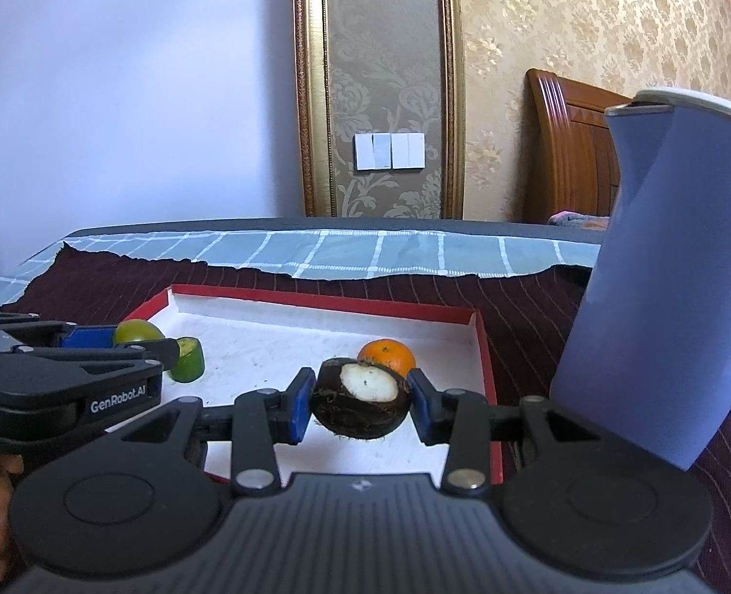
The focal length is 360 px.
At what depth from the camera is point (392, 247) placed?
508 millimetres

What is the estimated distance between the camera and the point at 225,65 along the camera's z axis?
73.7 cm

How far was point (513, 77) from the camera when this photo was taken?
81.2 centimetres

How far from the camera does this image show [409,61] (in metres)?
0.729

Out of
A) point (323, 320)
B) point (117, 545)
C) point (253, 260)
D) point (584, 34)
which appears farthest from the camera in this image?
point (584, 34)

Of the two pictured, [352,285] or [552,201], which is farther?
[552,201]

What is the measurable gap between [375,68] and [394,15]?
0.511 feet

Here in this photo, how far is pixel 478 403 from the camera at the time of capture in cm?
8.9

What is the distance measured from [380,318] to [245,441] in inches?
9.92

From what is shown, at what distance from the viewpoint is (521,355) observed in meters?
0.291

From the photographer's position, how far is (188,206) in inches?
35.43

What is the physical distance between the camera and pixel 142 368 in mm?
121

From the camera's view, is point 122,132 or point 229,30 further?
point 122,132

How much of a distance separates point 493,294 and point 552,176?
0.653m

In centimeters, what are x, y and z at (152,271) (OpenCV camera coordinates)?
(-31.4, -3.6, 46.5)

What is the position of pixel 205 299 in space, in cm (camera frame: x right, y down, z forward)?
(-16.6, 0.4, 34.8)

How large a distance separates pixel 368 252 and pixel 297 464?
13.49 inches

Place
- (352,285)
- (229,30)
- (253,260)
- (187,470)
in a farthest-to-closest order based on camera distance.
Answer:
(229,30) > (253,260) > (352,285) > (187,470)

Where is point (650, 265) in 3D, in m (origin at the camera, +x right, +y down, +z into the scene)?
(0.146, -0.015, 0.141)

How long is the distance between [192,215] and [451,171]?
716mm

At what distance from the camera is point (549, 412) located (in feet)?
0.256

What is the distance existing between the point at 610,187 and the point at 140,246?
1244mm

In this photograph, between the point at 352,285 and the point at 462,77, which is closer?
the point at 352,285
